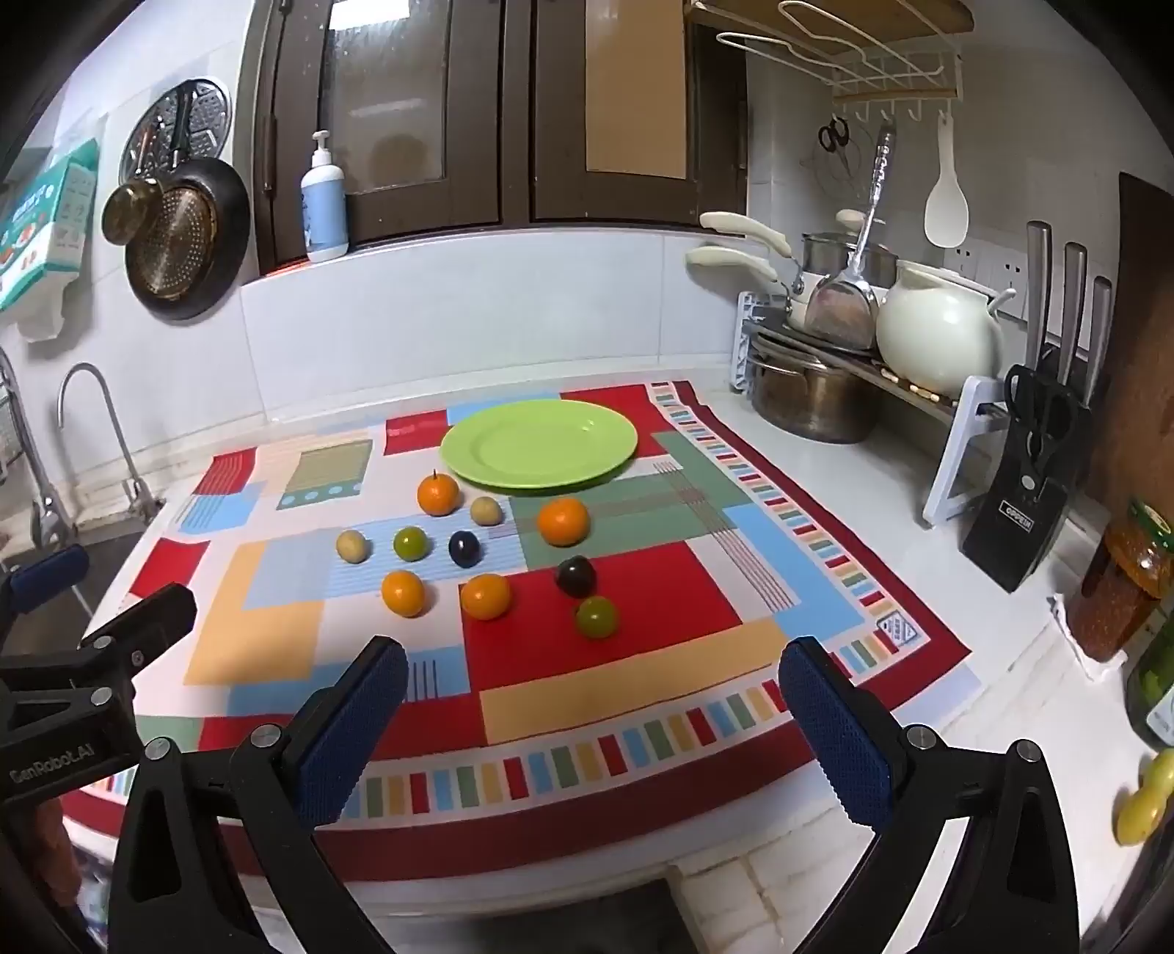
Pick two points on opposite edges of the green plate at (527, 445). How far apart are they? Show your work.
Real size ≈ 21.6 cm
Edges: (441, 456), (636, 433)
Size in pixels = √((636 − 441)² + (456 − 433)²) = 196 px
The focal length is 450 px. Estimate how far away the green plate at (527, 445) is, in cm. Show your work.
Distance = focal length × real size / size in pixels = 450 × 21.6 / 196 = 49.6 cm
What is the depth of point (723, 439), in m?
0.54
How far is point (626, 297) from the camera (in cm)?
58.3
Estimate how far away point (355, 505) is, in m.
0.42
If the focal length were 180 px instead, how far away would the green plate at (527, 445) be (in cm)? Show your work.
Distance = focal length × real size / size in pixels = 180 × 21.6 / 196 = 19.8 cm
